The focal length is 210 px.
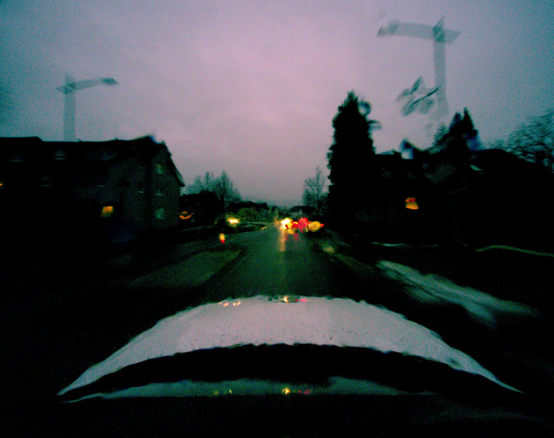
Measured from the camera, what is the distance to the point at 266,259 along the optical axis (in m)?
7.83

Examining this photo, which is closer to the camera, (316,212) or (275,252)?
(275,252)

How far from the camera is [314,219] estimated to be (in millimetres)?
21212

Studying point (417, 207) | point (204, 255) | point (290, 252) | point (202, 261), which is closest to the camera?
point (202, 261)

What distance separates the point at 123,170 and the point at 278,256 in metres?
20.6

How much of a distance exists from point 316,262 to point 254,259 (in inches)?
90.8

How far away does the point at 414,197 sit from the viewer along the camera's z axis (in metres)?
19.2

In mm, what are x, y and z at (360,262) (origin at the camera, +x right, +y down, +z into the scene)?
(2633, 1465, 6905)

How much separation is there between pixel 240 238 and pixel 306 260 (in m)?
4.08

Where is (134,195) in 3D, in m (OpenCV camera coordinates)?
(-15.50, -2.33, 21.93)

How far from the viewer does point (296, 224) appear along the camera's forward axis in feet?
87.5

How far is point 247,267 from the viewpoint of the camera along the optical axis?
6.74 meters

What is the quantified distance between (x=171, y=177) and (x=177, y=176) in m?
1.46

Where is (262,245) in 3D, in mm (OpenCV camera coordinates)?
(-1030, 1542, 11555)

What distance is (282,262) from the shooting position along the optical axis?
7265 mm

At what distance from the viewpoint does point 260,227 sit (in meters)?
35.5

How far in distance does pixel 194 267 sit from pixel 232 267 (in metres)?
1.17

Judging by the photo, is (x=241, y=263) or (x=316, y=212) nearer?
(x=241, y=263)

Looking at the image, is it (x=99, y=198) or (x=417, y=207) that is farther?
(x=99, y=198)

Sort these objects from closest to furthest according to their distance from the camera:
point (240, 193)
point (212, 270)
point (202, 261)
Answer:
1. point (212, 270)
2. point (202, 261)
3. point (240, 193)

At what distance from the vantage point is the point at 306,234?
60.8 feet

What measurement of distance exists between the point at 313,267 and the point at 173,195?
28.7 m

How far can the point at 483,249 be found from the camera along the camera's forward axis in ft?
19.2
